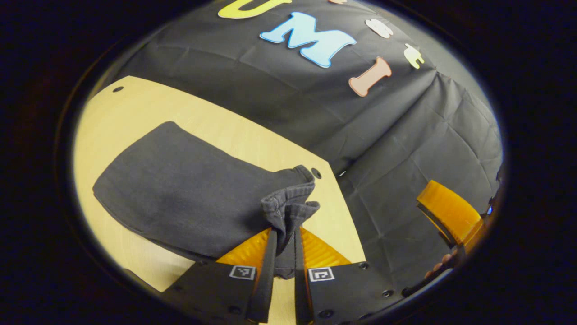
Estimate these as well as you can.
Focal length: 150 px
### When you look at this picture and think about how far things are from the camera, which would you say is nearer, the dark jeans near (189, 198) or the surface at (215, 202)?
The dark jeans near (189, 198)

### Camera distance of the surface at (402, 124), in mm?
Around 696 mm

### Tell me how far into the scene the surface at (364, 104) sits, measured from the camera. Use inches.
Around 26.0 in

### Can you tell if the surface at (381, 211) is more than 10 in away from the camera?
Yes

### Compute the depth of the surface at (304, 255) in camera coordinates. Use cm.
Around 8.6 cm

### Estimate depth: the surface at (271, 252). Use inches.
Around 3.4 in

